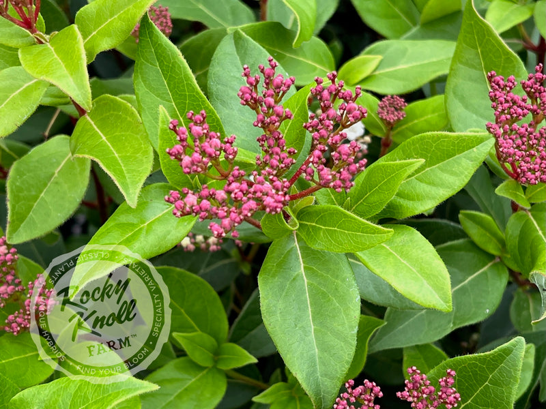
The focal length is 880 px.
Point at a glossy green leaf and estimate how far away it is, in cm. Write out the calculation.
Pixel: (463, 298)
Edges: (370, 350), (499, 260)
Size in pixels = sqrt((499 - 370)**2 + (350 - 260)**2) = 157 px
True size ~ 5.7 cm
Distance from the camera = focal length * true size / size in pixels = 880 * 5.7 / 157 = 31.9 cm
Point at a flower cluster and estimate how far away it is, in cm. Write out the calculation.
Pixel: (271, 157)
Edges: (166, 200), (363, 108)
Size in pixels = sqrt((363 - 166)**2 + (200 - 108)**2) = 217 px
True size ~ 6.6 cm
Distance from the camera = focal length * true size / size in pixels = 880 * 6.6 / 217 = 26.8 cm
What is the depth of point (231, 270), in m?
0.39
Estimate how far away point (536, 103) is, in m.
0.30
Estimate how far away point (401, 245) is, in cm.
27.5
